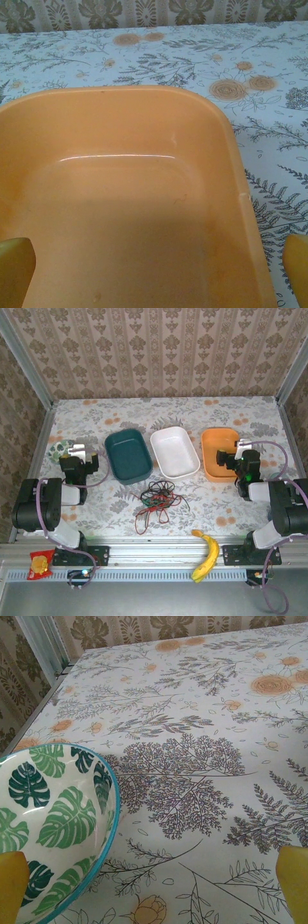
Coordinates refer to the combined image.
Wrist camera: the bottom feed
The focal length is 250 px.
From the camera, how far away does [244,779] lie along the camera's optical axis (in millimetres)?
194

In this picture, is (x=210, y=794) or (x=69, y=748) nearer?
(x=69, y=748)

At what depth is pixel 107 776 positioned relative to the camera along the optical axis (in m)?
0.146

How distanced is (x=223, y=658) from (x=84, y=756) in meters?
0.251

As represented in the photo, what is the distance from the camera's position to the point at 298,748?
20.5 cm

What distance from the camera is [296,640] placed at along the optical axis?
1.069ft

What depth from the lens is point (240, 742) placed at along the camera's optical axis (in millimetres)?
221

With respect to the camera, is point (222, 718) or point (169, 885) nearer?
point (169, 885)

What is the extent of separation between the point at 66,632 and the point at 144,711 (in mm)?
273

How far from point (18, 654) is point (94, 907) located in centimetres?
39.9

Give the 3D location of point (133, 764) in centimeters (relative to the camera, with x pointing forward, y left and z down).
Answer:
(22.4, 1.8, -0.5)

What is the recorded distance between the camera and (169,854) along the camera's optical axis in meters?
0.164

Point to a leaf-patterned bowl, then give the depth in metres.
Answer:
[35,808], 0.185 metres

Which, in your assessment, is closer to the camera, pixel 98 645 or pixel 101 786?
pixel 101 786

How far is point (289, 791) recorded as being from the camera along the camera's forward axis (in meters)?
0.180

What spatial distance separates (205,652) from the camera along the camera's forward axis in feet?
1.133

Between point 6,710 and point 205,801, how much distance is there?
33.0 centimetres

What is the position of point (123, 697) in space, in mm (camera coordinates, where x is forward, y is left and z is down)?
(303, 37, -89)
